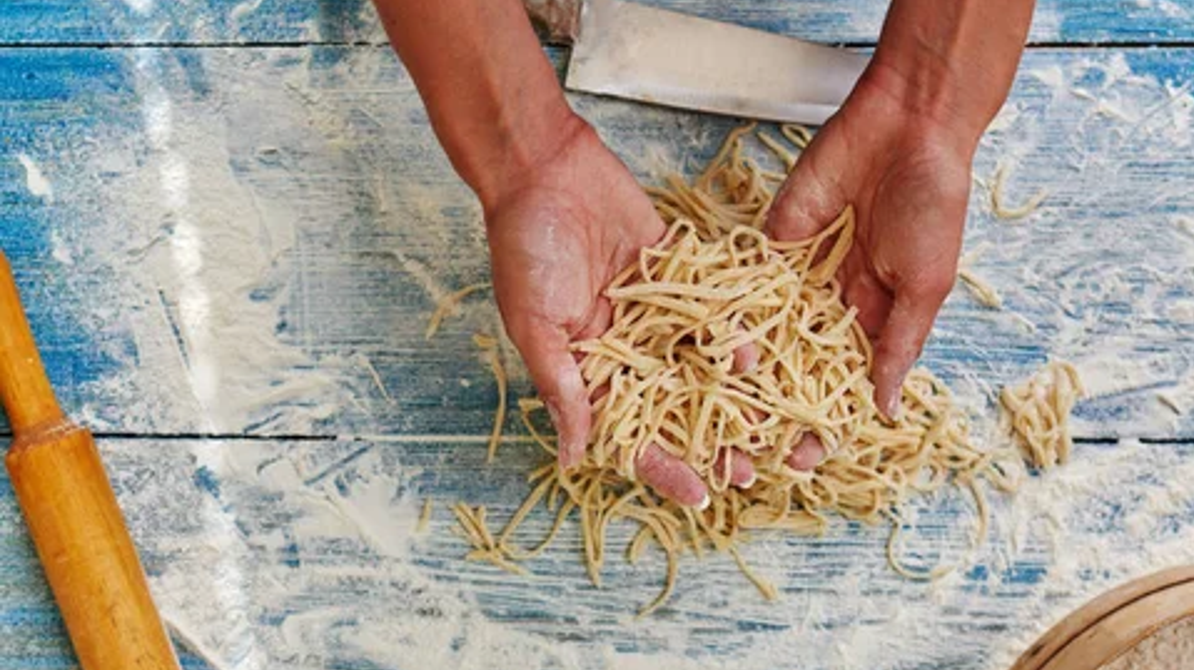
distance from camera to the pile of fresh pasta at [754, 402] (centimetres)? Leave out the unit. 92.4
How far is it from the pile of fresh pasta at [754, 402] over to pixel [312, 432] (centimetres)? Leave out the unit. 24.4
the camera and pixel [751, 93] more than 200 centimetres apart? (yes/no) no
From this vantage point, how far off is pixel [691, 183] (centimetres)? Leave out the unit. 101.5
